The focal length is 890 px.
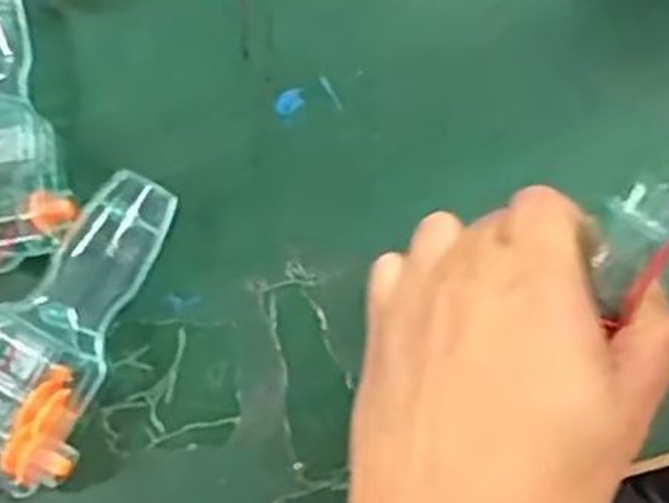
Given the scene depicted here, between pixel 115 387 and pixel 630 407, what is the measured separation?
20.4 cm

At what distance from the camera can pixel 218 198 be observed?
1.235 feet

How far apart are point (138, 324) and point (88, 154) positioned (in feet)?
0.250

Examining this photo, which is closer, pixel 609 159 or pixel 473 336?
pixel 473 336

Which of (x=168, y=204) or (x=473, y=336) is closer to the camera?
(x=473, y=336)

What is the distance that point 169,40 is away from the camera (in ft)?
1.308

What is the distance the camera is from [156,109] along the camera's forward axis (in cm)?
39.2

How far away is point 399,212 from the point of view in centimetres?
36.4

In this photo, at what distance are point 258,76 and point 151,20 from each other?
0.056 m

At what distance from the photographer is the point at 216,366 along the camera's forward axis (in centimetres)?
36.1

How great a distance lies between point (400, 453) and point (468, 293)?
0.051 metres

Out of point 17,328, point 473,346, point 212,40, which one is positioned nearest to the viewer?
point 473,346

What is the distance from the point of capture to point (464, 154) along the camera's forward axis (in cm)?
36.8

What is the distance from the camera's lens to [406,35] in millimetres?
379

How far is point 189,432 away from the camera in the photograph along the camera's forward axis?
357 millimetres

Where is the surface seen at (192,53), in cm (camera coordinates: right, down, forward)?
(-6.1, -8.6, 39.6)

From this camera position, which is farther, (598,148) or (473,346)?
(598,148)

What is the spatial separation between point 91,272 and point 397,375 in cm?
14.6

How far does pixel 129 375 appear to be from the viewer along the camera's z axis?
1.196 feet

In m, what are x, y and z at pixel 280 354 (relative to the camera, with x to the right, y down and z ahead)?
(-0.021, 0.041, 0.359)

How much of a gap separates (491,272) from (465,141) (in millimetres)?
117

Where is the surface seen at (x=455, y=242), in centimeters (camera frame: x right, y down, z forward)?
(4.0, -0.3, 29.0)

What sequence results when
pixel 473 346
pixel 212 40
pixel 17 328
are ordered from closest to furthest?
1. pixel 473 346
2. pixel 17 328
3. pixel 212 40
